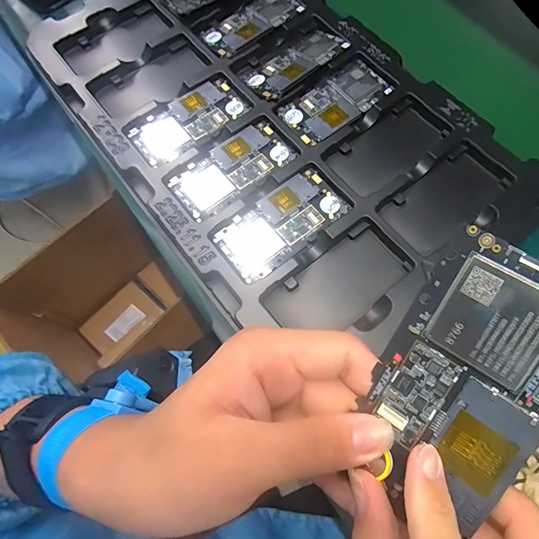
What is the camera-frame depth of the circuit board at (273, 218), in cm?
36.9
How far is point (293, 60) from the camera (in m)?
0.433
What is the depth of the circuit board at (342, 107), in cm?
41.9
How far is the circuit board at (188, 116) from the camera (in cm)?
41.6
